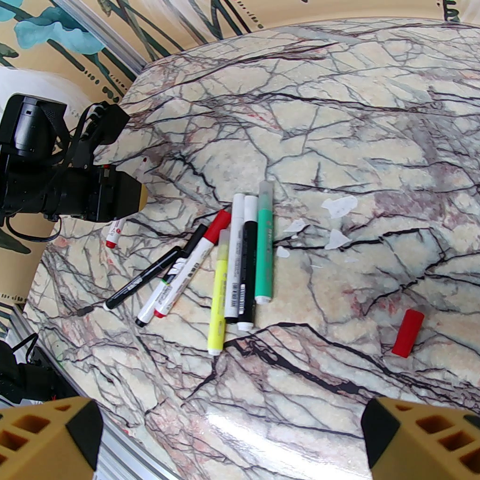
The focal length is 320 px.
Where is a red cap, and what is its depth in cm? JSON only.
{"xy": [413, 318], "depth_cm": 21.2}
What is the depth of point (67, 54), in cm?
59.7
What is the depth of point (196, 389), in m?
0.301
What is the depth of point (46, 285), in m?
0.544
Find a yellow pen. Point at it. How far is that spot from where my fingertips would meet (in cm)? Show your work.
Where the fingertips would meet: pixel (242, 399), depth ≈ 9.0 cm
Yellow pen: pixel (217, 311), depth ≈ 31.1 cm
Ahead = object depth - fingertip depth = 31.1 - 9.0 = 22.1 cm
Right of the fingertips ≈ -2.0 cm
Down from the fingertips ≈ 1.8 cm
Total distance = √(ahead² + right² + down²) = √(22.1² + (-2.0)² + 1.8²) = 22.3 cm
